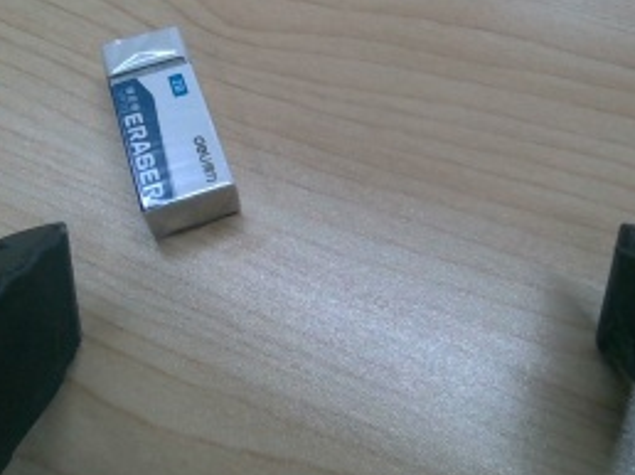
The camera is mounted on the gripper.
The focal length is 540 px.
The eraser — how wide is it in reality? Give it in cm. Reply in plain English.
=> About 1.7 centimeters.
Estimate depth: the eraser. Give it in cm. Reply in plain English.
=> Close to 10.2 centimeters.
